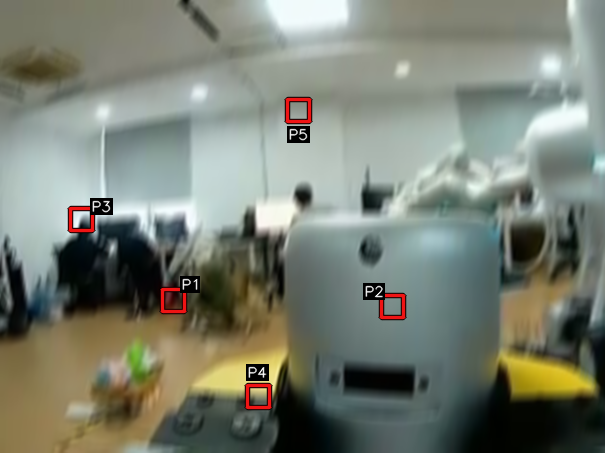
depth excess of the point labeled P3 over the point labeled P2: 16.2 ft
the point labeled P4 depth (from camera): 0.3 ft
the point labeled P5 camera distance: 16.0 ft
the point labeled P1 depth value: 15.8 ft
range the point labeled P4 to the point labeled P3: 19.1 ft
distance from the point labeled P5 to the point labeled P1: 9.2 ft
